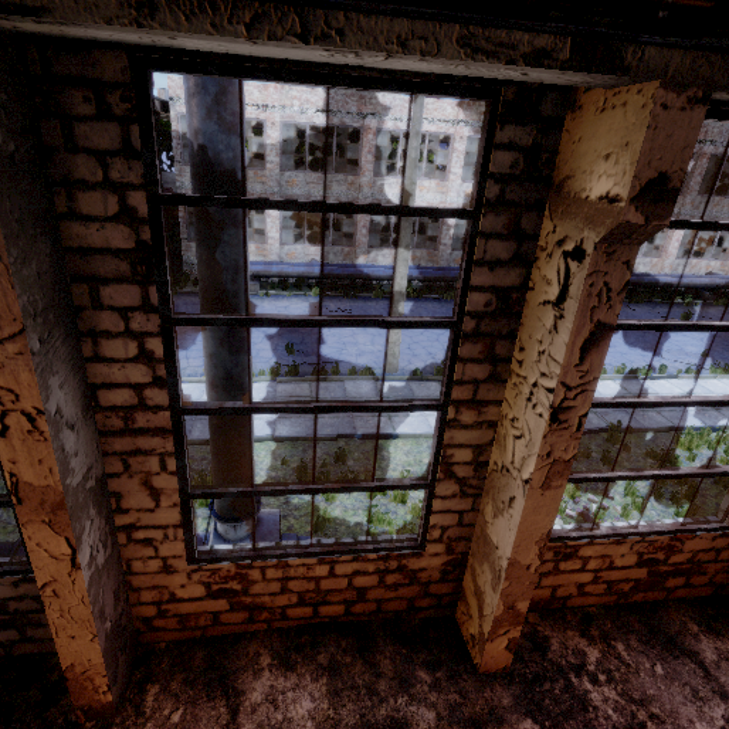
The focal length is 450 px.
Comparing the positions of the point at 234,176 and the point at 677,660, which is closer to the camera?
the point at 234,176

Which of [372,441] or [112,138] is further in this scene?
[372,441]

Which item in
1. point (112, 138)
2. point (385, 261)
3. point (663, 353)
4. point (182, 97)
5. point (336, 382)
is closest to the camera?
point (112, 138)

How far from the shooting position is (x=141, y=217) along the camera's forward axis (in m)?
3.67

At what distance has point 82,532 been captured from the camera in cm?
414

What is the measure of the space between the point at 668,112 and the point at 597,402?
3.17 metres

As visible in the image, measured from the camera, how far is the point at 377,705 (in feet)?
17.5

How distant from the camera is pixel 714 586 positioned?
23.5ft

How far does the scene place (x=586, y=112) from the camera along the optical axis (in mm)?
3623

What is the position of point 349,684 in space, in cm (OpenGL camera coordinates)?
(-19, -376, -549)

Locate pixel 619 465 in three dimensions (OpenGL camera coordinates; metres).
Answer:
(5.98, -2.36, -10.99)

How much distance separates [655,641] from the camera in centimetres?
653

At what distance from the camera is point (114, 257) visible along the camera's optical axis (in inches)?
148

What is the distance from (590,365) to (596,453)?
27.9 ft

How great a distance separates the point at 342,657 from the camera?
5.77 m

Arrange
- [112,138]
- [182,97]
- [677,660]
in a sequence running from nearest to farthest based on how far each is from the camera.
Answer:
[112,138]
[677,660]
[182,97]

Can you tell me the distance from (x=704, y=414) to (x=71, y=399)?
1588 centimetres

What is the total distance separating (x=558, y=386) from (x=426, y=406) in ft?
4.54

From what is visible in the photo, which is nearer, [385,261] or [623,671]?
[623,671]

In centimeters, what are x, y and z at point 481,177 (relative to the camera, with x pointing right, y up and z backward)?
(103, 167, -401)

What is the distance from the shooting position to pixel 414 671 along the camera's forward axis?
18.7 ft

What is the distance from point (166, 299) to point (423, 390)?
10.4m

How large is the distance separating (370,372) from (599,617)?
28.7 feet
